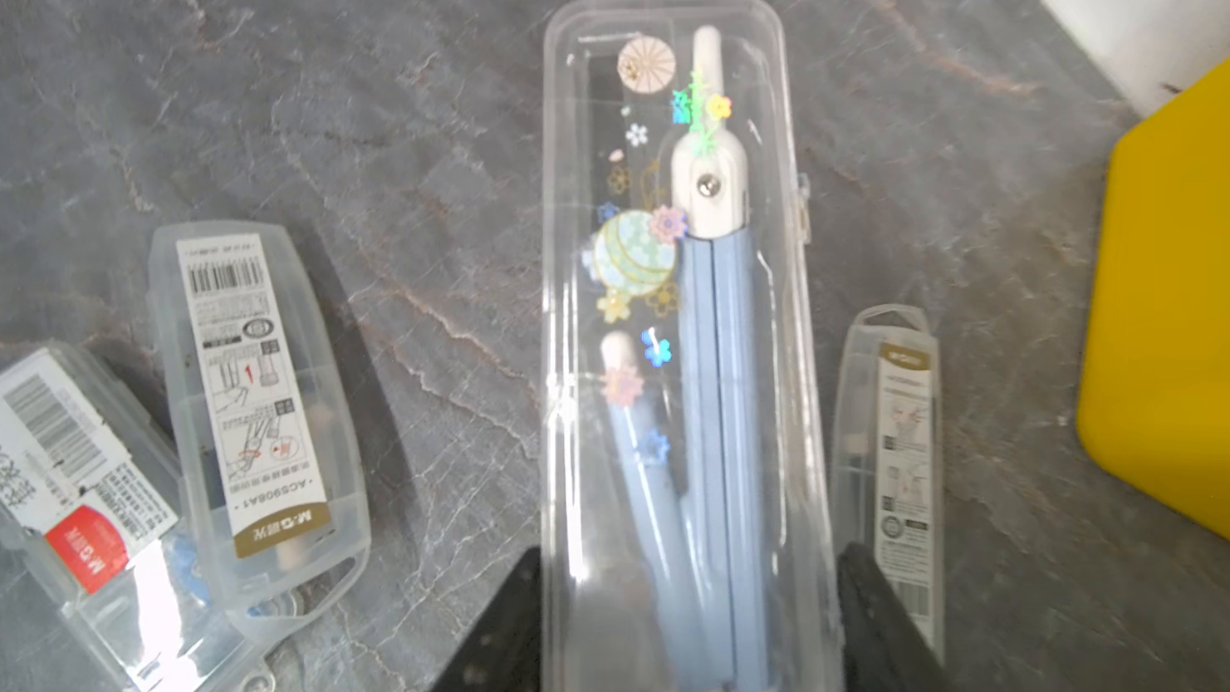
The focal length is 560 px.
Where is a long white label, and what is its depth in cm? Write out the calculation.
Position in the image: (269, 468)
Opposite edges: (223, 236), (284, 540)
Size in pixels = √((284 − 223)² + (540 − 236)²) = 310 px
Actual size ≈ 11.2 cm
Distance = focal length × actual size ÷ size in pixels = 560 × 11.2 ÷ 310 = 20.2 cm
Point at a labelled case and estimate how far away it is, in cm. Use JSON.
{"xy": [689, 582], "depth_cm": 9.5}
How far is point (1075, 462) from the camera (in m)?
0.273
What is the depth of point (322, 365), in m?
0.215
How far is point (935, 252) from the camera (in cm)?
30.7
